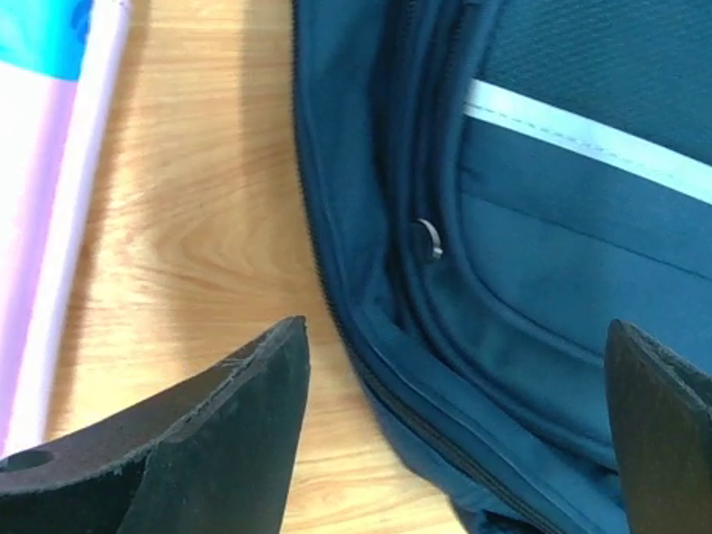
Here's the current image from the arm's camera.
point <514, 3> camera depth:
6.5 inches
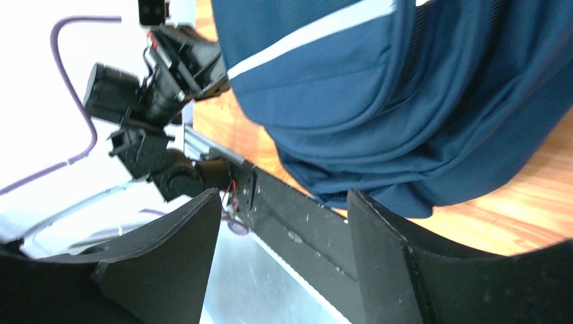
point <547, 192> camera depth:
7.4 inches
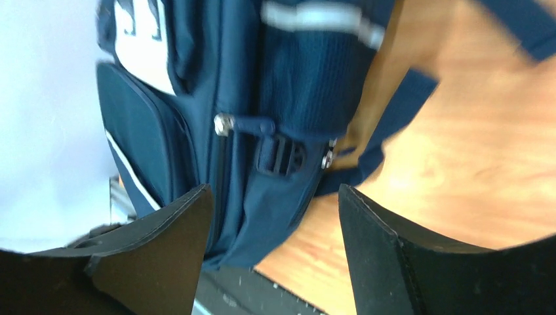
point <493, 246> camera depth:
7.8 inches
